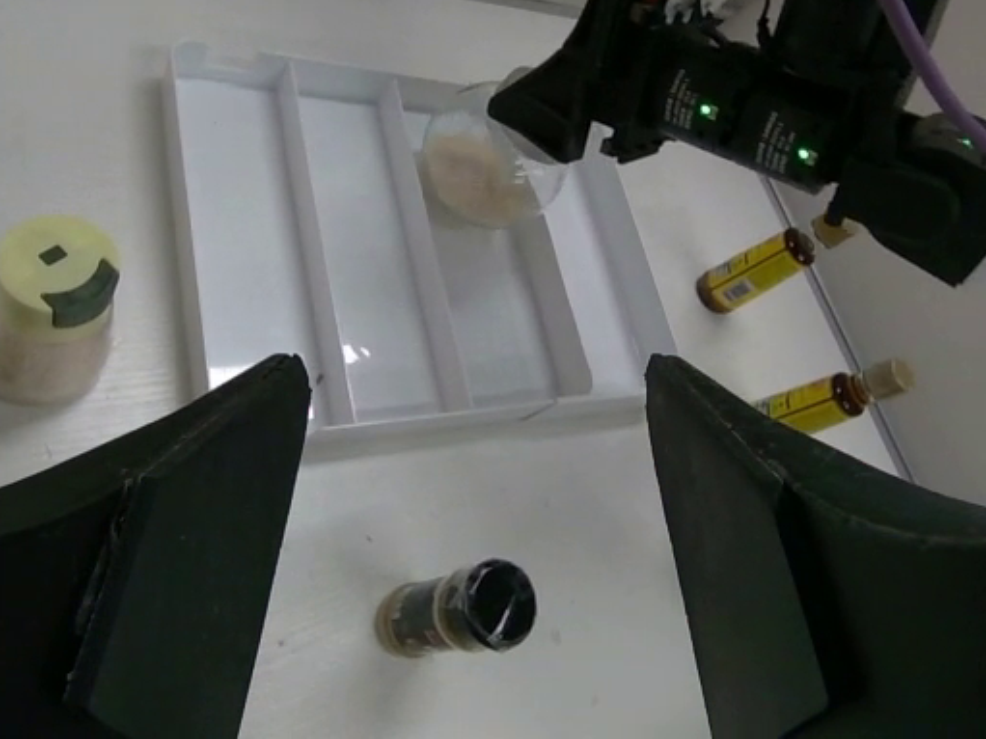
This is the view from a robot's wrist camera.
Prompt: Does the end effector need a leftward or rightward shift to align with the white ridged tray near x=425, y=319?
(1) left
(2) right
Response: 1

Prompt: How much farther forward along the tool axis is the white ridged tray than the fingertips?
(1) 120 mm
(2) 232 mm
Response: 2

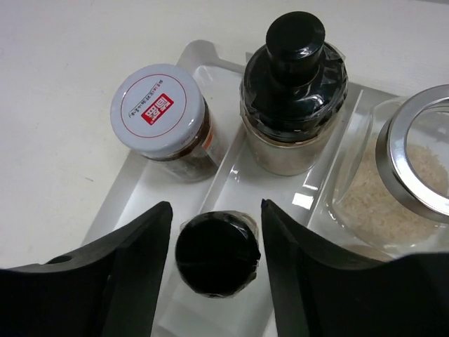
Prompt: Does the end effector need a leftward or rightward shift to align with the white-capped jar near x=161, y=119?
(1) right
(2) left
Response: 2

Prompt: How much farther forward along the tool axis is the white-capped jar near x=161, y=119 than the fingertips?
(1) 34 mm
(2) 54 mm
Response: 2

